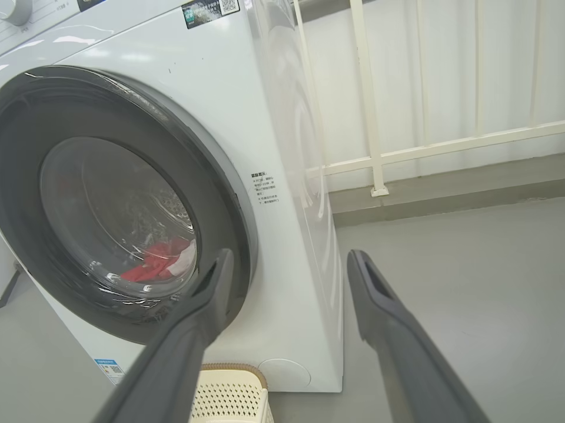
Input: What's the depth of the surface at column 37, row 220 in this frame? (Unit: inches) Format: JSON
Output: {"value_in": 18.9}
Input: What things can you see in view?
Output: I can see a washing machine with red and white items inside, a cream basket, a metal railing, a grey ledge, a pale wall and a grey floor.
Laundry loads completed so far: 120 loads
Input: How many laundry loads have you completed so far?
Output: 120 loads.
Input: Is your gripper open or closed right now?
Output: It's open.
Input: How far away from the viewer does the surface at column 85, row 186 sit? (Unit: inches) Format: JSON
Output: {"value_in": 20.0}
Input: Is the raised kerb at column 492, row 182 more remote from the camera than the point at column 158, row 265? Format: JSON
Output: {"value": true}
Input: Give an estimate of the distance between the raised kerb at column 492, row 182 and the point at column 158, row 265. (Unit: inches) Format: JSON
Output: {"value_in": 44.7}
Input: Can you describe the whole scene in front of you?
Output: A white front-loading washing machine with a dark round door stands on a grey floor, and something red and something white can be seen through the door's window. A cream basket sits at the foot of the machine, between my two gripper fingers. Behind it, a cream metal railing runs along a pale wall above a low grey ledge.
